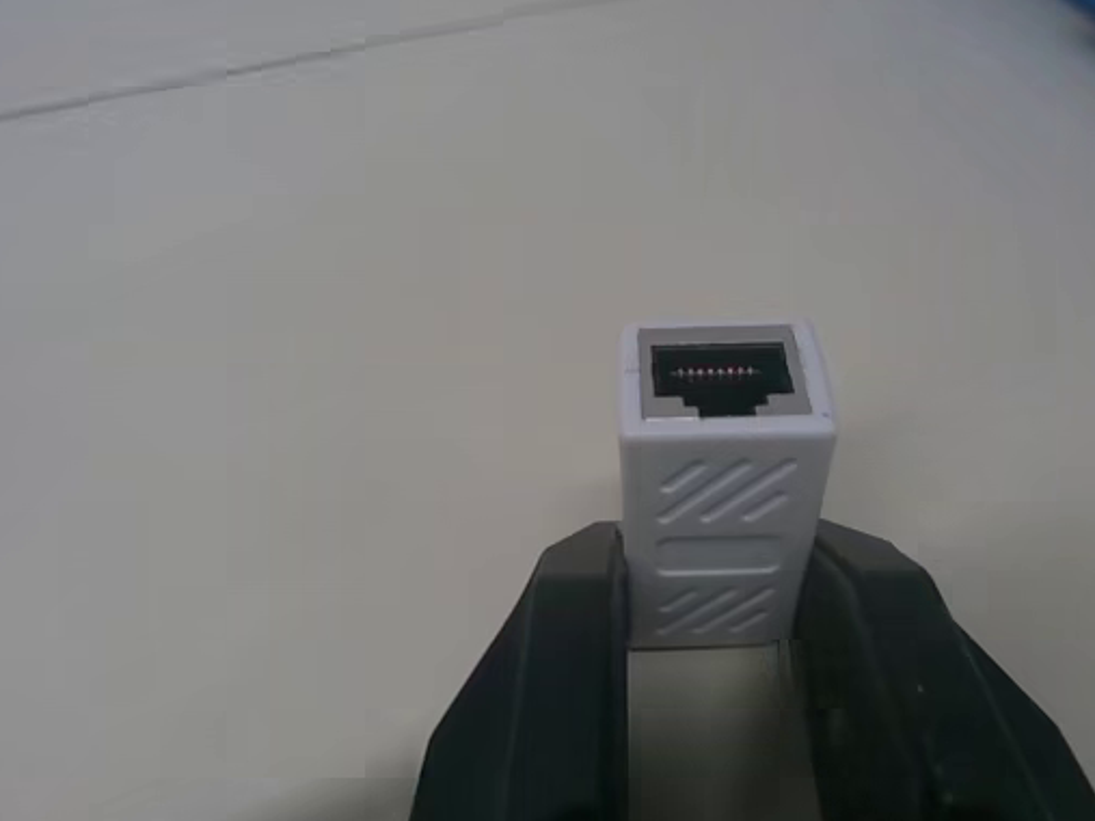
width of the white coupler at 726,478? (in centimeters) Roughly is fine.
2 cm.
